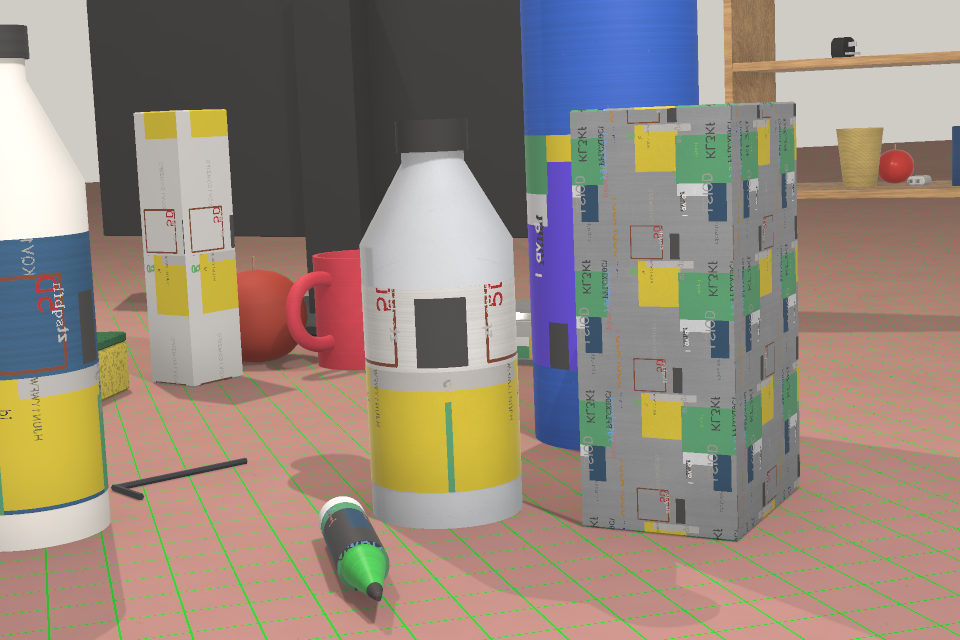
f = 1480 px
For the box @ (188, 246) versus the point at (379, 347), closer to the camera is the point at (379, 347).
For the bottle @ (440, 341) versus the hex key @ (170, 476), closer to the camera is the bottle.
distance from the hex key @ (170, 476) to the box @ (188, 246) is roughly 27.3 cm
Looking through the camera, the point at (125, 208) is about 134.3 cm away.
